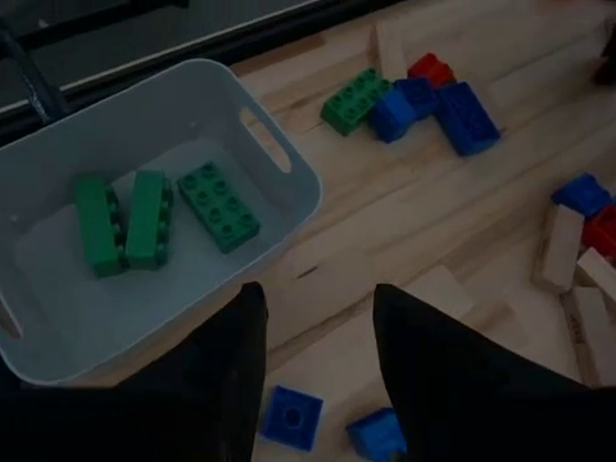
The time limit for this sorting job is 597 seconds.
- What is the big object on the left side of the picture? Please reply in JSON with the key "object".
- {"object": "plastic bin"}
- Which of the surface at (91, 126) and the surface at (272, 284) is the camera farther from?
- The surface at (272, 284)
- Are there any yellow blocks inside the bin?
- No, there are no yellow blocks in it.
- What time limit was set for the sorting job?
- 597 seconds
- What's the length of the vector from the surface at (276, 71) to the white bin at (272, 225) in inches?
- Approx. 6.3 inches
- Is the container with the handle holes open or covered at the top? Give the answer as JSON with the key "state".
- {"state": "open"}
- How far back from the white bin at (272, 225) is the surface at (276, 71) along the optical axis in inches?
- Approx. 2.5 inches
- Give me the depth of the surface at (457, 348). Report lengths in inches.
- Approx. 2.8 inches
